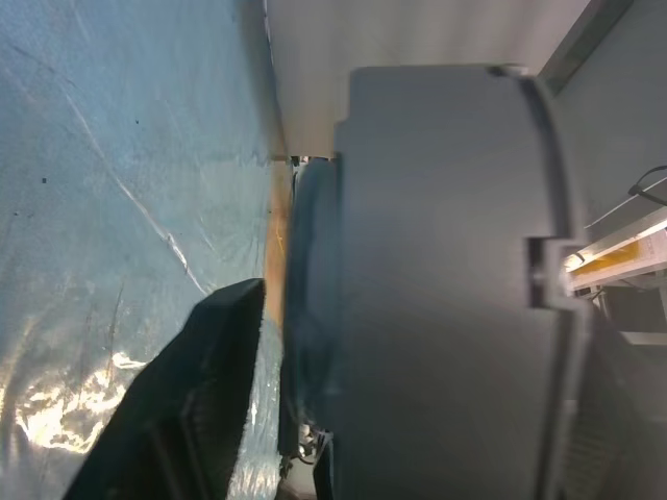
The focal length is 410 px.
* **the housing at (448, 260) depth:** 6.1 cm
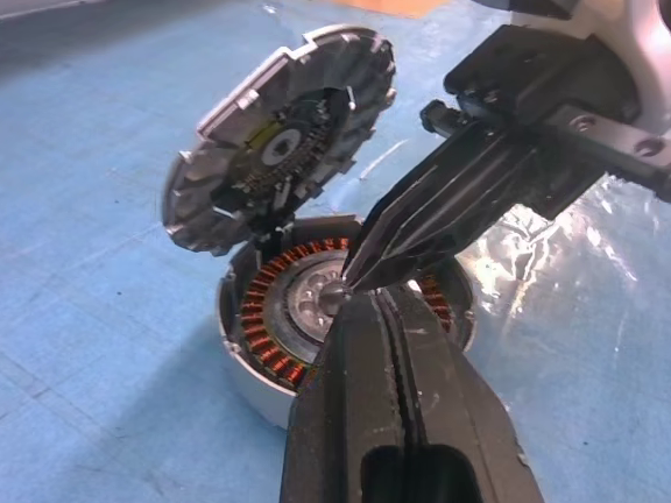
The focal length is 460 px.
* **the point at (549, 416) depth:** 16.3 cm
